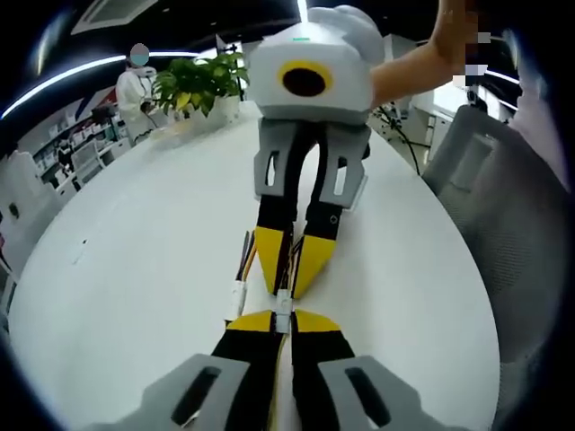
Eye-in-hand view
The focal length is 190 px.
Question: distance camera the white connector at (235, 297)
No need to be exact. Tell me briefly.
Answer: It's roughly 13 centimetres from the lens.

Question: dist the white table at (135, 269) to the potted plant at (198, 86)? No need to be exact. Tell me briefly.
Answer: That's roughly 57 centimetres.

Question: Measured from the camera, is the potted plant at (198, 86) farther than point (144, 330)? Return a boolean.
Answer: True

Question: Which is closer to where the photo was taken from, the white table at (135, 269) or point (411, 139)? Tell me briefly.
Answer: Pretty sure it's the white table at (135, 269).

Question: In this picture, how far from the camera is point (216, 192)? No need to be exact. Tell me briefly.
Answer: About 26 centimetres.

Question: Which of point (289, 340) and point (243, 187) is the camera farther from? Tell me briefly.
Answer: The more distant is point (243, 187).

